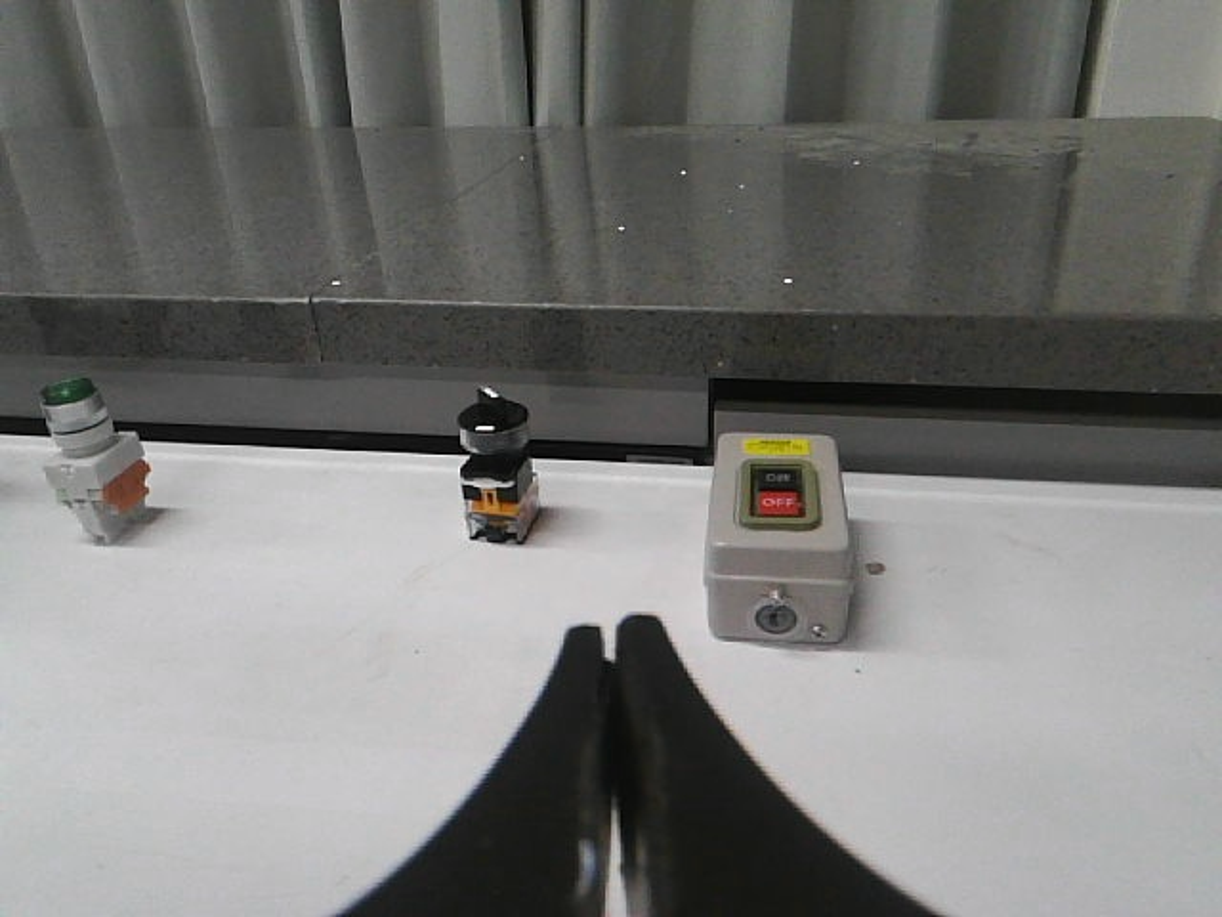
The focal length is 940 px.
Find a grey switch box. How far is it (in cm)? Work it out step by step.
Location: (778, 543)
Edges: (708, 534), (851, 540)
Size in pixels = √((851 - 708)² + (540 - 534)²) = 143 px
True size ≈ 5.6 cm
Depth = focal length · true size / size in pixels = 940 · 5.6 / 143 = 36.8 cm
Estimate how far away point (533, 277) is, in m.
0.55
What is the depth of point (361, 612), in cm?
42.5
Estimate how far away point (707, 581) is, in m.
0.38
